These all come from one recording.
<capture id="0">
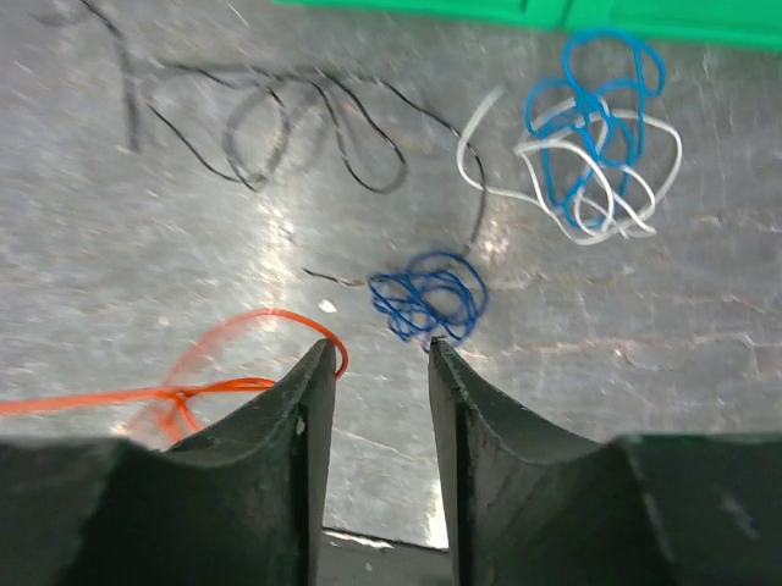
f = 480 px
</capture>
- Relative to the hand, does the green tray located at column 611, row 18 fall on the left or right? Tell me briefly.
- Right, no doubt.
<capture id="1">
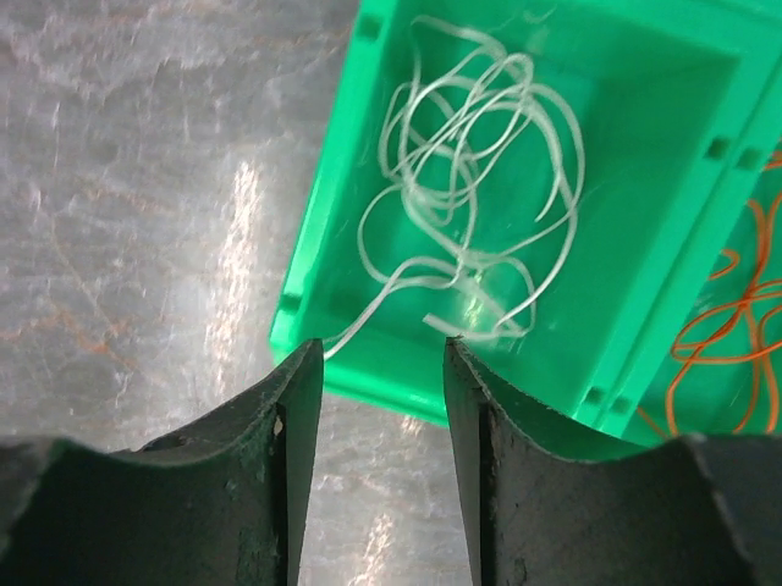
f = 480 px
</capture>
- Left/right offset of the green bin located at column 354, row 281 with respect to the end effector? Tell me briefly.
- Probably 1.4cm left.
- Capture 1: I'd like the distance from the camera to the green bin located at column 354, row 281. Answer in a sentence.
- Its depth is about 23.7cm.
